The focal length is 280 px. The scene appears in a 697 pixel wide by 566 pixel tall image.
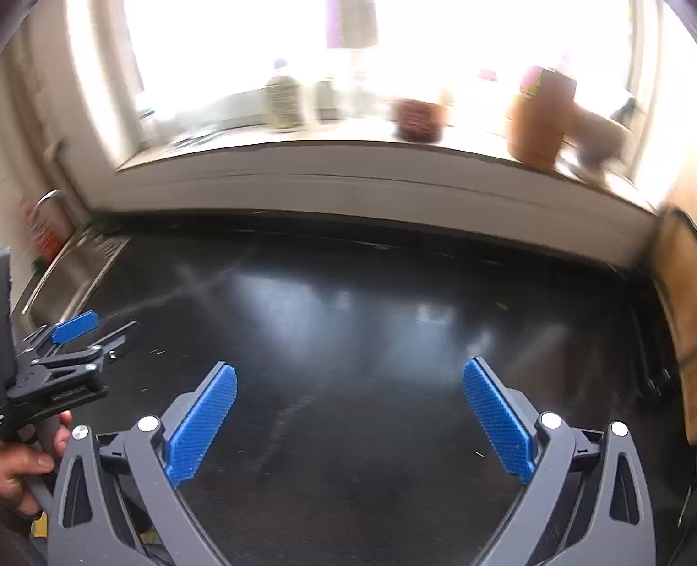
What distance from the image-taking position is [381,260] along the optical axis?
428mm

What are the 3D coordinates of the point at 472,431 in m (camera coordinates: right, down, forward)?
(0.137, 0.164, 0.259)

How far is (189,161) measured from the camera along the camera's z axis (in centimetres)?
41.7

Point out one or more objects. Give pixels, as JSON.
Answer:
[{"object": "wooden board", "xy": [688, 315]}]

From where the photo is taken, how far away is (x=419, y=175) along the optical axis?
0.351m

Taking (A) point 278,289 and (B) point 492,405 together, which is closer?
(B) point 492,405

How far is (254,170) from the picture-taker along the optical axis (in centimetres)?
40.9

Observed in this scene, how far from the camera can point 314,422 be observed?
284 millimetres

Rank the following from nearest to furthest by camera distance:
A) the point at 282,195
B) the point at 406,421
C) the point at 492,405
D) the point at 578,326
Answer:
1. the point at 492,405
2. the point at 406,421
3. the point at 578,326
4. the point at 282,195

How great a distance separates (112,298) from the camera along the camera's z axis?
0.431 meters

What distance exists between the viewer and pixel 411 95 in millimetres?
303

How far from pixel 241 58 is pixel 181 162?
21.8 centimetres

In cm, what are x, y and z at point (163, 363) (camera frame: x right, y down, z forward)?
(-27.4, 11.8, 33.8)

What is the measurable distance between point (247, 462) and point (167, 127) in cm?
59.9

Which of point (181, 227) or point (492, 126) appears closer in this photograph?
point (492, 126)

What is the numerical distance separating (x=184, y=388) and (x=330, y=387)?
202 mm

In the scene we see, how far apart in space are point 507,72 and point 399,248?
1.076ft

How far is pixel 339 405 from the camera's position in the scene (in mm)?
295
